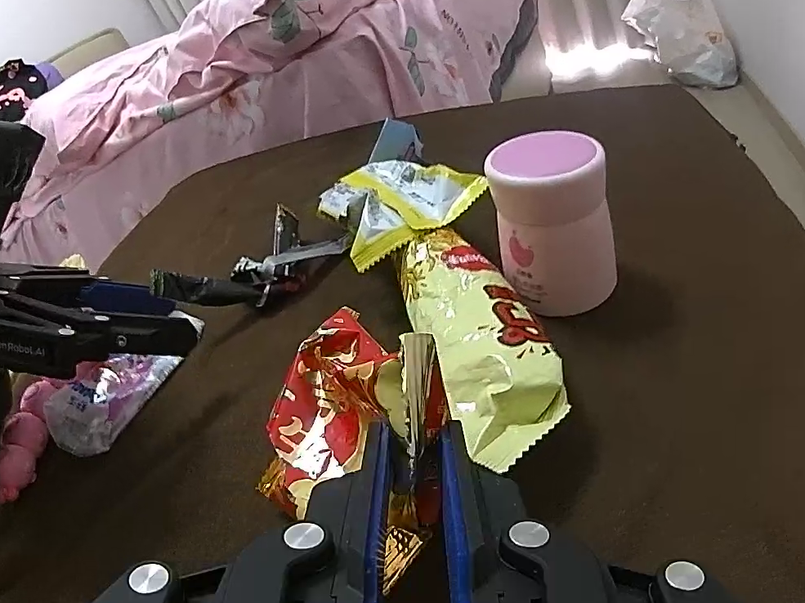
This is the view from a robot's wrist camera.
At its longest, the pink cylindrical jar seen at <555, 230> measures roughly 8.0 centimeters.
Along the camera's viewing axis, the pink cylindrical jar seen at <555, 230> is 18.9 centimeters out.
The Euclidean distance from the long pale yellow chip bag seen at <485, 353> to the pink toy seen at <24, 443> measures 25.8 centimeters.
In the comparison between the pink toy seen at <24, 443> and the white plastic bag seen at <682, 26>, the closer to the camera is the pink toy.
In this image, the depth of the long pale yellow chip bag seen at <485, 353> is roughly 16.7 centimeters.
